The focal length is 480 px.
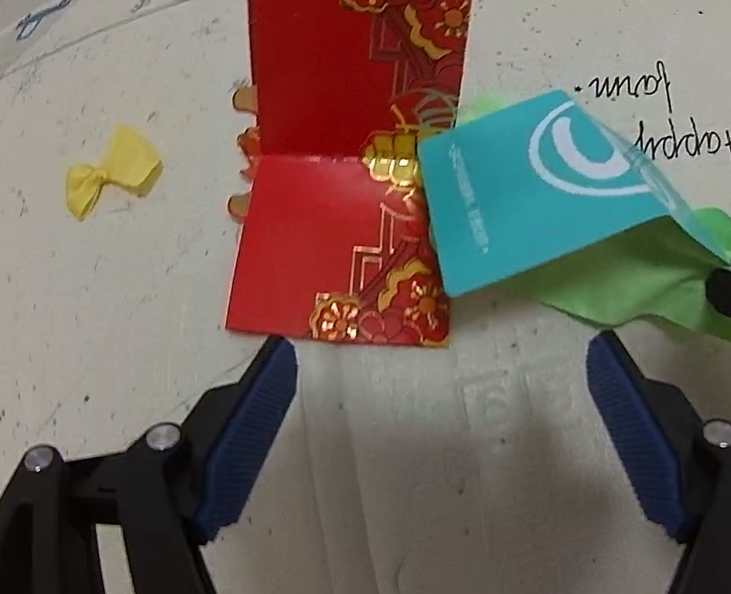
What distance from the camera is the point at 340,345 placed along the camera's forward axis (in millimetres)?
184

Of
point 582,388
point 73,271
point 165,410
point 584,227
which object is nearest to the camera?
point 584,227

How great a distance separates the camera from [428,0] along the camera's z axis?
0.147m

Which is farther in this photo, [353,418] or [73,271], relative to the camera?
[73,271]

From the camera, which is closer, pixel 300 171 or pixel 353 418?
pixel 353 418

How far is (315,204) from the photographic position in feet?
0.651

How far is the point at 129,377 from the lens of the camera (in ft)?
0.635

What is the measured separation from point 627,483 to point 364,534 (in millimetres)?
100

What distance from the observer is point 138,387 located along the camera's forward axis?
0.628 feet

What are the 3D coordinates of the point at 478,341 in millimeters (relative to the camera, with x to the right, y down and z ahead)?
(43, 18, 178)

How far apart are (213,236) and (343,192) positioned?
0.063 metres

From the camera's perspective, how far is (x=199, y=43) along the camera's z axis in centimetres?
25.2

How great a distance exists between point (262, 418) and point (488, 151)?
0.423 feet

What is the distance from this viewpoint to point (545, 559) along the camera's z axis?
148 mm

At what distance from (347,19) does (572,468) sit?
0.618 ft

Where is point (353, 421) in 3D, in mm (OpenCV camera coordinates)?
(-6, 47, 175)

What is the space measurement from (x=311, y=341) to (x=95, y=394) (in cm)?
11.1

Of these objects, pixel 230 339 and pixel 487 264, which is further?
pixel 230 339

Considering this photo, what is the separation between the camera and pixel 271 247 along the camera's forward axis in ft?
0.635

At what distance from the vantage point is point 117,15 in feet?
0.946

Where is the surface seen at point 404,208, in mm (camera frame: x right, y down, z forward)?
(16, -37, 196)

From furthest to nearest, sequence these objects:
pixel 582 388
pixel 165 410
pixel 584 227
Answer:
pixel 165 410
pixel 582 388
pixel 584 227

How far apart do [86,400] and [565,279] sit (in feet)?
0.720
